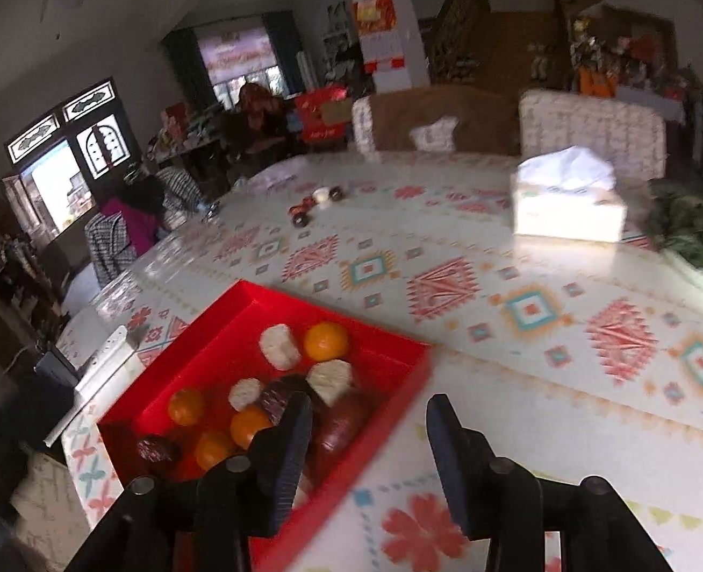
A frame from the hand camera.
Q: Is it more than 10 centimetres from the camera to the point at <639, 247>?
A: yes
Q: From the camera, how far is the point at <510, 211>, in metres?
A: From the lens, the point at <510, 211> is about 0.396 metres away.
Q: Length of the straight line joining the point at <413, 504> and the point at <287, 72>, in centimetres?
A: The straight-line distance between the point at <413, 504> and the point at <287, 72> is 665.0 centimetres.
